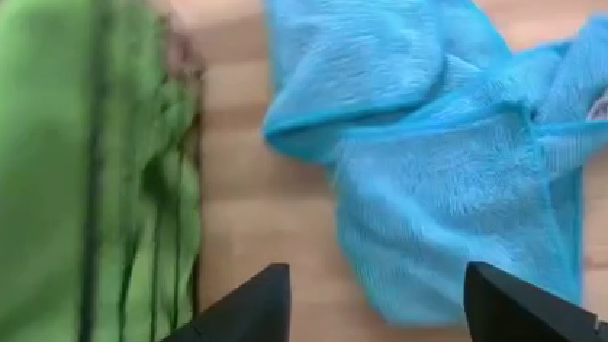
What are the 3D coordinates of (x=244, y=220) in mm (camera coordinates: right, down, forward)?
(-35, 30, 284)

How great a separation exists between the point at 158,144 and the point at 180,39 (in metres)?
0.074

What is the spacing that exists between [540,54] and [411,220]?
10.9 cm

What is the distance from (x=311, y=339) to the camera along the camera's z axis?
10.10 inches

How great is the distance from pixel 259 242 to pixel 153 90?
102 millimetres

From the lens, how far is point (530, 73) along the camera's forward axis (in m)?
0.231

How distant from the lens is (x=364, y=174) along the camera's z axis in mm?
230

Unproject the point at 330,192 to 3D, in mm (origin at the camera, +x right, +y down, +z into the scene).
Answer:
(16, 12, 272)

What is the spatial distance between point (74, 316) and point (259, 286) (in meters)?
0.165

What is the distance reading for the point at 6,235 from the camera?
198 mm

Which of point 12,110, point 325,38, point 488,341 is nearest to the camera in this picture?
point 488,341

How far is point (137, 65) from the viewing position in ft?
0.770

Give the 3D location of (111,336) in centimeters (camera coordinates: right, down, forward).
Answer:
(-9.1, 7.9, 22.3)

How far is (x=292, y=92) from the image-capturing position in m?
0.262

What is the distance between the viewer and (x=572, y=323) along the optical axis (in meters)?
0.069

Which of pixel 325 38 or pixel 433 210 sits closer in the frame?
pixel 433 210

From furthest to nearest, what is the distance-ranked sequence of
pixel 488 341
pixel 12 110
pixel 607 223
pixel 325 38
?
pixel 325 38 > pixel 607 223 > pixel 12 110 > pixel 488 341

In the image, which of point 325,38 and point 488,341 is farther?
point 325,38

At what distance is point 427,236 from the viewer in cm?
22.3

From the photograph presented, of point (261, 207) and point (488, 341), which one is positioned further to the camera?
point (261, 207)

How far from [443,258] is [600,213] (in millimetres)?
84

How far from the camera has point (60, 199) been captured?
0.695 feet

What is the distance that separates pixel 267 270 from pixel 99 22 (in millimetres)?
171
